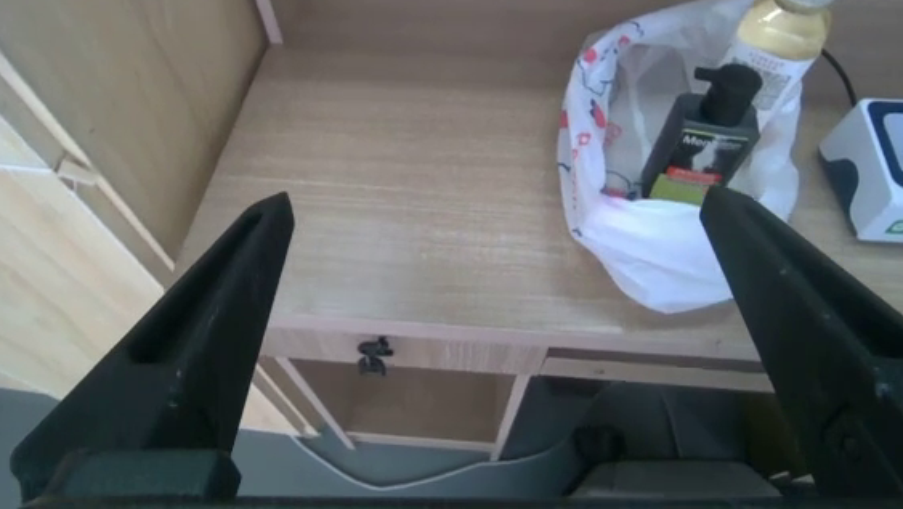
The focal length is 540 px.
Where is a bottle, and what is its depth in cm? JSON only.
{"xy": [708, 138], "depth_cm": 39.8}
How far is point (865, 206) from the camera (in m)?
0.434
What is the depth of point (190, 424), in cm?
8.1
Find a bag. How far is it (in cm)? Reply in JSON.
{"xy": [643, 235], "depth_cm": 36.1}
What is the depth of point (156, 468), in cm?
6.5
